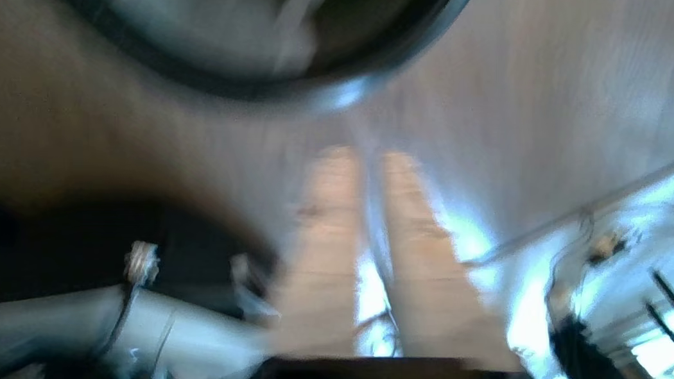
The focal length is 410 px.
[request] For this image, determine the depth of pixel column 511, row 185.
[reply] 37.4 in
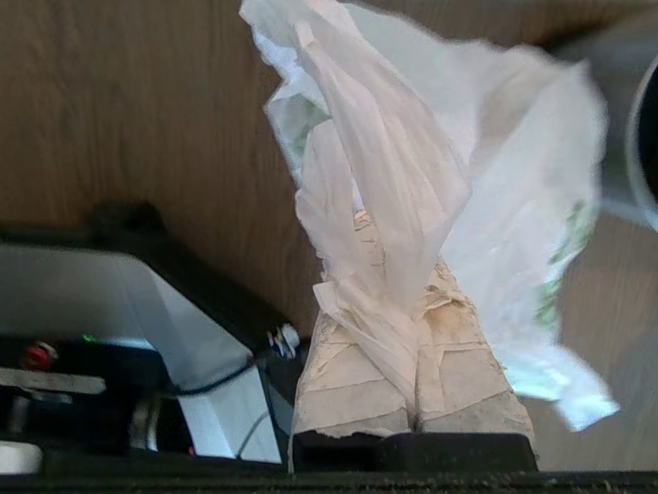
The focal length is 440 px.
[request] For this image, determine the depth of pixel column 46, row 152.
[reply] 26.6 in
